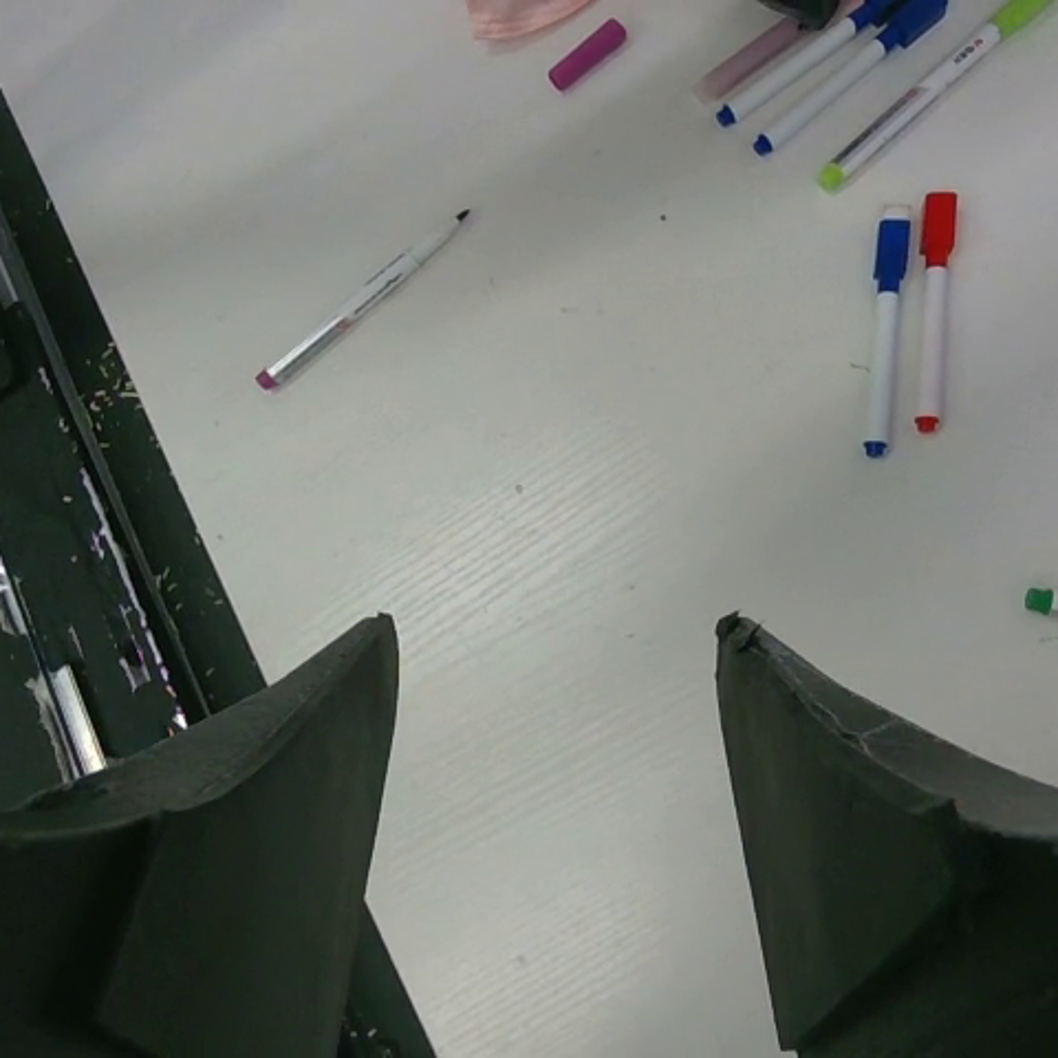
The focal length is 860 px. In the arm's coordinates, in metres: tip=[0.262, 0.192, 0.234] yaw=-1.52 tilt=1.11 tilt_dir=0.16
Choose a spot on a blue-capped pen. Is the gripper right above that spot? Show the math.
Blue-capped pen: at (891, 243)
Going straight down, the gripper lands at: (673, 678)
Offset right in the picture ≈ 0.100 m
Offset up in the picture ≈ 0.183 m
Picture right, in the arm's axes = (cos(yaw), sin(yaw)) = (cos(-1.52), sin(-1.52)) = (0.051, -0.999)
Picture up, in the arm's axes = (-sin(yaw), cos(yaw)) = (0.999, 0.051)
Move = offset right · picture right + offset up · picture up = 0.100 · (0.051, -0.999) + 0.183 · (0.999, 0.051) = (0.188, -0.091) m
Goal = tip + move = (0.262, 0.192) + (0.188, -0.091) = (0.450, 0.101) m
Distance to move = √(0.188² + (-0.091)²) = 0.209 m
Lined up (within 0.02 m)? 0.209 ≥ 0.02, so no
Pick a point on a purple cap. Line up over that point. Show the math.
Purple cap: at (607, 38)
Going straight down, the gripper lands at: (673, 678)
Offset right in the picture ≈ -0.021 m
Offset up in the picture ≈ 0.309 m
Picture right, in the arm's axes = (cos(yaw), sin(yaw)) = (cos(-1.52), sin(-1.52)) = (0.051, -0.999)
Picture up, in the arm's axes = (-sin(yaw), cos(yaw)) = (0.999, 0.051)
Move = offset right · picture right + offset up · picture up = -0.021 · (0.051, -0.999) + 0.309 · (0.999, 0.051) = (0.308, 0.037) m
Goal = tip + move = (0.262, 0.192) + (0.308, 0.037) = (0.570, 0.229) m
Distance to move = √(0.308² + 0.037²) = 0.310 m
Lined up already (within 0.02 m)? 0.310 ≥ 0.02, so no
